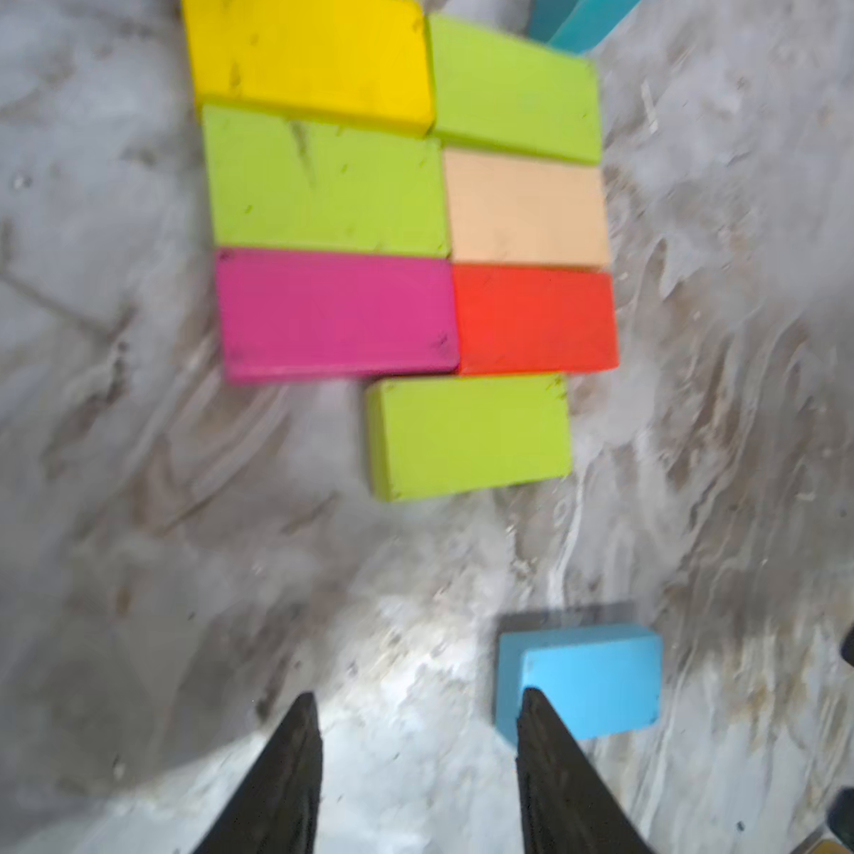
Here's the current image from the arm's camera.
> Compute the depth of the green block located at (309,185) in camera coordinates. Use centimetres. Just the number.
11.6
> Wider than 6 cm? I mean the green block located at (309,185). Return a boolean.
false
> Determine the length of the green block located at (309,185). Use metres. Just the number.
0.059
